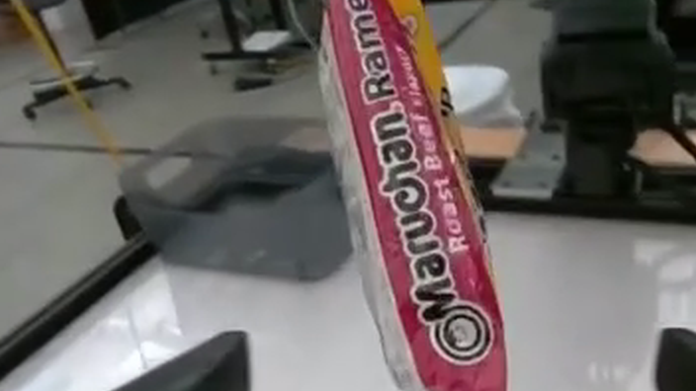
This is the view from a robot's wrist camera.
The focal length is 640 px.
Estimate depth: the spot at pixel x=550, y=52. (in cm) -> ~45.7 cm
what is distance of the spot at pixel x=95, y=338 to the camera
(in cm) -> ~49.4 cm
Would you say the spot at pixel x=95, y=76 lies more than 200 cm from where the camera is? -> Yes
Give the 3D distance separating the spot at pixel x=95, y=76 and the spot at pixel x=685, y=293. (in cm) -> ~463.7 cm
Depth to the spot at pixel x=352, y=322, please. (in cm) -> ~44.5 cm
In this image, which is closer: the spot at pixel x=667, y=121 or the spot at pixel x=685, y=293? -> The spot at pixel x=685, y=293
